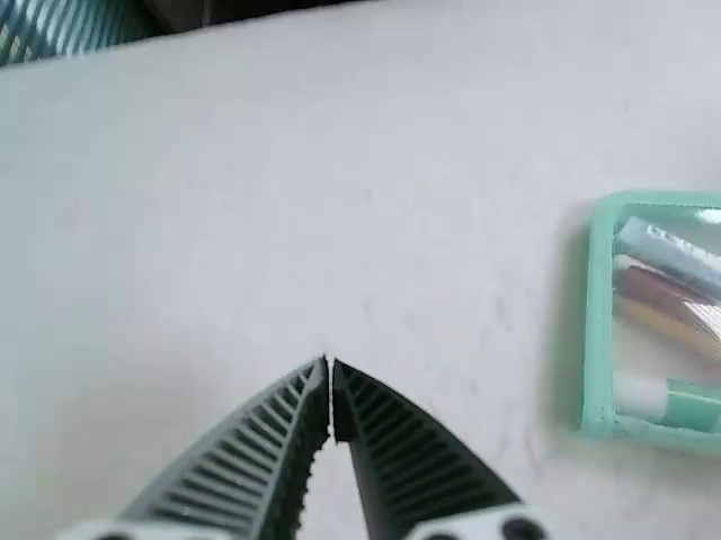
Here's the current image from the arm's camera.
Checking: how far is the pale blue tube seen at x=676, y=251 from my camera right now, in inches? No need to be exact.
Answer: 10 in.
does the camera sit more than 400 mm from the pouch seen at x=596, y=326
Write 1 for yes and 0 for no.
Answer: 0
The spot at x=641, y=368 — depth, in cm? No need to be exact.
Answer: 24 cm.
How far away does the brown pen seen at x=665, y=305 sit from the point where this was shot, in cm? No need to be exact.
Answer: 25 cm.
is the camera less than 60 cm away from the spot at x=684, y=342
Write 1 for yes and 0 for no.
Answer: 1
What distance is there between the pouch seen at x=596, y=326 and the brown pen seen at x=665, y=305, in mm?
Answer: 39 mm.
